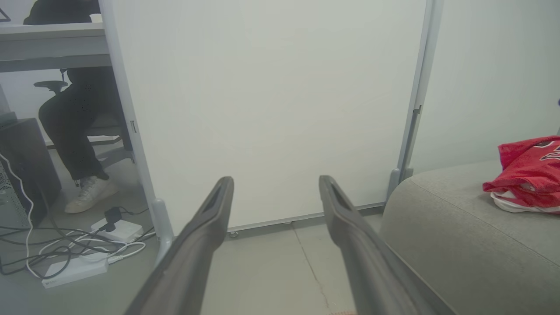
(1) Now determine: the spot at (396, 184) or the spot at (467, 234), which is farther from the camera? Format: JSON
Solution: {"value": "spot at (396, 184)"}
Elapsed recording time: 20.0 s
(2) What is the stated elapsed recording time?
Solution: 20.0 s
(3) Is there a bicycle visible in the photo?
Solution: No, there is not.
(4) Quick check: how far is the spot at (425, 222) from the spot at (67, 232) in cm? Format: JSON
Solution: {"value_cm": 132}
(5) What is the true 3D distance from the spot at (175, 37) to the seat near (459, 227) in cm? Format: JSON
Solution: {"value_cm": 79}
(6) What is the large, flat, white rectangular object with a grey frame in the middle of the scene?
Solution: It appears to be a freestanding whiteboard or partition panel.
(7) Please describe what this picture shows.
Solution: Two dark gripper fingers point towards a large white board on a pale floor, with a person seated at a desk on the left and a red item resting on a light grey upholstered surface on the right.
